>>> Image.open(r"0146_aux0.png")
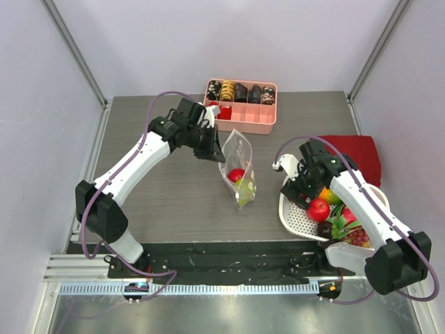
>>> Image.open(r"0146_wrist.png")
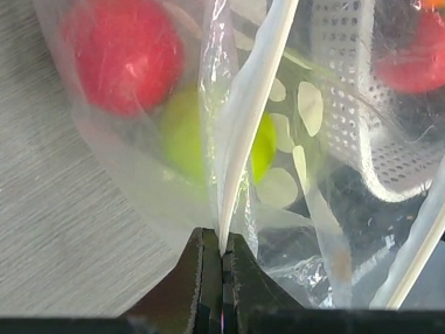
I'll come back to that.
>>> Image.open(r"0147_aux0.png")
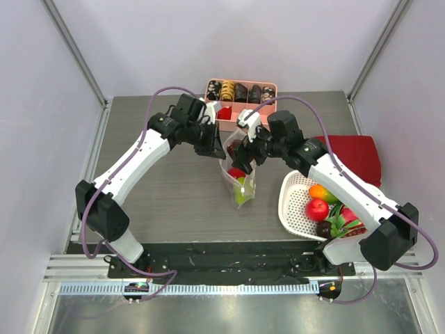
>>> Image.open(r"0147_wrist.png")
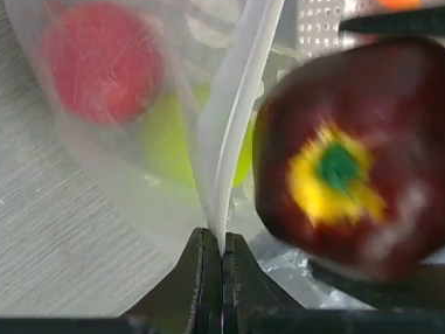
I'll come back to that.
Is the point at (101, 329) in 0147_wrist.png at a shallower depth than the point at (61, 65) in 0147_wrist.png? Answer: Yes.
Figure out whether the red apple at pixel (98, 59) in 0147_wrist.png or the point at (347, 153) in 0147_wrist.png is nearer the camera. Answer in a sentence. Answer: Between the red apple at pixel (98, 59) in 0147_wrist.png and the point at (347, 153) in 0147_wrist.png, the nearer to the camera turns out to be the point at (347, 153) in 0147_wrist.png.
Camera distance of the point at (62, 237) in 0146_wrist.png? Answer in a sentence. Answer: The range from the camera to the point at (62, 237) in 0146_wrist.png is 33.6 cm.
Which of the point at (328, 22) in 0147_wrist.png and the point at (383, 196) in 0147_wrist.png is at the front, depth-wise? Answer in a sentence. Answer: Between the point at (328, 22) in 0147_wrist.png and the point at (383, 196) in 0147_wrist.png, the lens is nearest to the point at (383, 196) in 0147_wrist.png.
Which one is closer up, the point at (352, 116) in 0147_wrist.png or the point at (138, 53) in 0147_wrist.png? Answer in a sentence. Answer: Out of the point at (352, 116) in 0147_wrist.png and the point at (138, 53) in 0147_wrist.png, closest to the camera is the point at (352, 116) in 0147_wrist.png.
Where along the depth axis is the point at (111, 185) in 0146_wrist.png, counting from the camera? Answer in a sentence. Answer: The camera sees the point at (111, 185) in 0146_wrist.png at a depth of 34.7 cm.
